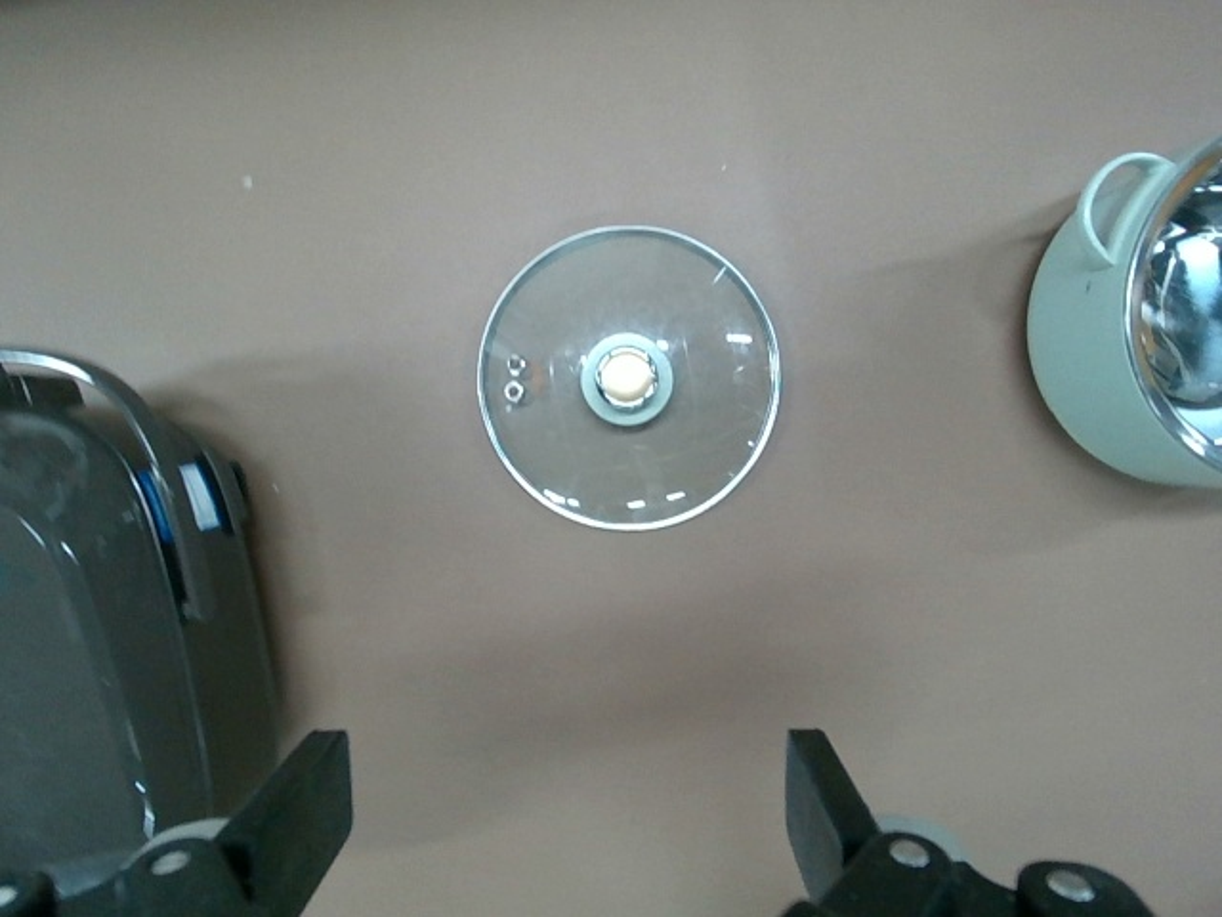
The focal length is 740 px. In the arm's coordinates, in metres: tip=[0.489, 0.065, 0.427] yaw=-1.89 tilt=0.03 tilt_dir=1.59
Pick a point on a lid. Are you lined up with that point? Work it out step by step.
Lid: at (631, 363)
Where the gripper would land: (618, 491)
Gap right in the picture ≈ 0.012 m
Gap up in the picture ≈ 0.100 m
Picture right, in the arm's axes = (cos(yaw), sin(yaw)) = (cos(-1.89), sin(-1.89)) = (-0.314, -0.949)
Picture up, in the arm's axes = (-sin(yaw), cos(yaw)) = (0.949, -0.314)
Move = gap right · picture right + gap up · picture up = 0.012 · (-0.314, -0.949) + 0.100 · (0.949, -0.314) = (0.091, -0.043) m
New position = tip + move = (0.489, 0.065) + (0.091, -0.043) = (0.580, 0.022) m
Length of the move = √(0.091² + (-0.043)²) = 0.101 m
Lined up (within 0.02 m)? 0.101 ≥ 0.02, so no
